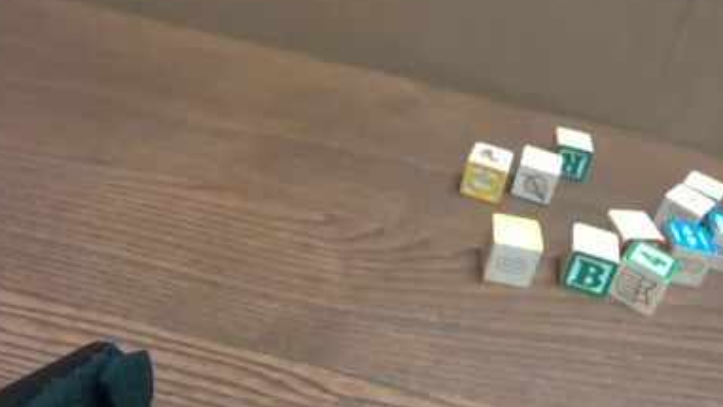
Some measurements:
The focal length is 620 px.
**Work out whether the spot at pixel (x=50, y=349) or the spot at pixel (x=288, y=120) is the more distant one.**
the spot at pixel (x=288, y=120)

